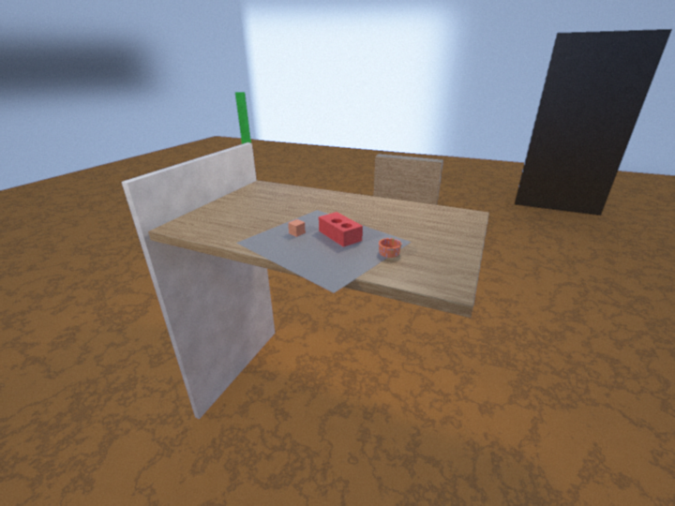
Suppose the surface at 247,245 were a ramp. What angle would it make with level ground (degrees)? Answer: 0
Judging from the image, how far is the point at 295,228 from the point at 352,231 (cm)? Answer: 15
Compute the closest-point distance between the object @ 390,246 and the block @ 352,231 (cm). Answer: 6
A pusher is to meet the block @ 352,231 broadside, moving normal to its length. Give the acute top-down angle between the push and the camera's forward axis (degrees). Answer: 55
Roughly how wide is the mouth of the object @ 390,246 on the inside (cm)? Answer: 5
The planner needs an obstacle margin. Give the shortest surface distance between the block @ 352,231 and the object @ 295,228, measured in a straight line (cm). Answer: 4
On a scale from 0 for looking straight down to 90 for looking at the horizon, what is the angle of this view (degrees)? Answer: 61
